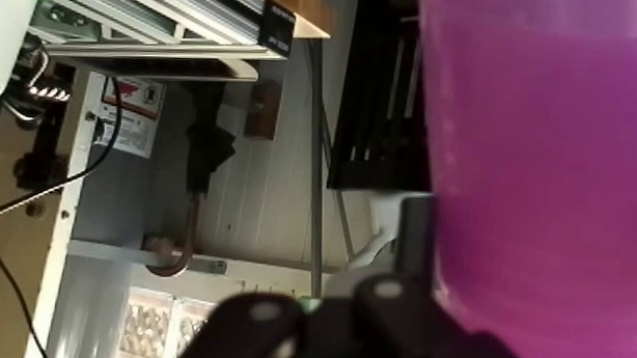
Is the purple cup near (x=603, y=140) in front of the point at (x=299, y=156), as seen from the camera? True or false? true
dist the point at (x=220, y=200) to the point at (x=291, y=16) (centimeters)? Best guess: 151.4 centimeters.
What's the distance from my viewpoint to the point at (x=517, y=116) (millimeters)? 124 millimeters or so.
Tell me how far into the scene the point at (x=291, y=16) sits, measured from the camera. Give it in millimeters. About 632 millimeters from the camera.
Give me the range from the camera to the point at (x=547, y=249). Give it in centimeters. It's 13.1 centimeters away.
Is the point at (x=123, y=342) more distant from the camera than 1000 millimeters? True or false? true
